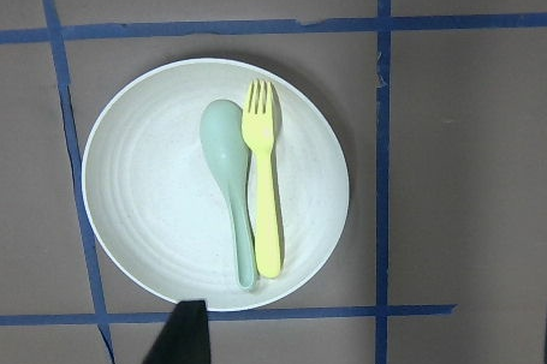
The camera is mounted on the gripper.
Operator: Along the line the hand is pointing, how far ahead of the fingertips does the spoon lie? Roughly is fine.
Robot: 27 cm
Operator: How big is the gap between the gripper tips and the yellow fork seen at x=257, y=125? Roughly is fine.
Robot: 27 cm
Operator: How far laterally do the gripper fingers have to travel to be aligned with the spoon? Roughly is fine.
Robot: left by 10 cm
